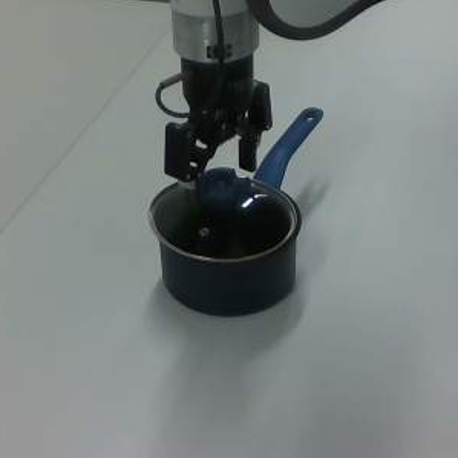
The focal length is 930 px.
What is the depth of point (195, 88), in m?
0.94
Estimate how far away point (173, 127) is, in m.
0.94
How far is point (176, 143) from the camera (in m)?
0.94
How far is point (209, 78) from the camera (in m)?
0.92
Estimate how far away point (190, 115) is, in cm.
95.8
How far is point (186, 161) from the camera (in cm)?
95.2
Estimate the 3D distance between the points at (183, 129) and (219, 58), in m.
0.08
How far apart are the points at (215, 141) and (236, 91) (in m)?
0.06
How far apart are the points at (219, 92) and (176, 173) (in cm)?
9.6
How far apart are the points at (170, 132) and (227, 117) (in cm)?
7.1
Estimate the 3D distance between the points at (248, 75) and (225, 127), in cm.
6.2
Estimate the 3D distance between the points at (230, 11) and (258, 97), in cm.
15.1
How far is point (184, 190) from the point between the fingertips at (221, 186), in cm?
6.1
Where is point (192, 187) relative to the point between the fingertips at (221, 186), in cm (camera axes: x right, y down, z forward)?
-3.4, 0.3, -5.0
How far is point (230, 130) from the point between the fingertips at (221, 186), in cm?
7.2
